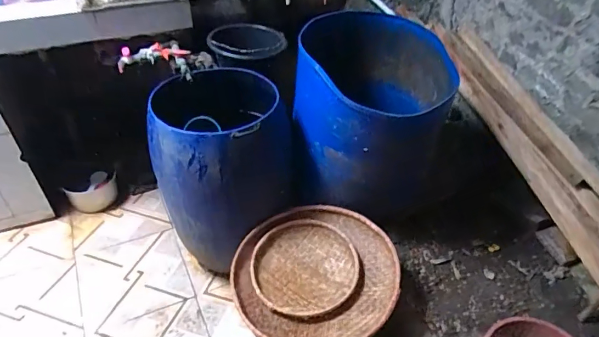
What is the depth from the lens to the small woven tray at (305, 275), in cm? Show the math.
Edge pixels: (249, 268), (361, 268)
Real span across the view ~ 39.2 cm
Apparent span = 361 - 249 = 112 px
Focal length ~ 430 px
Distance from the camera = focal length * real span / apparent span = 430 * 39.2 / 112 = 150.5 cm
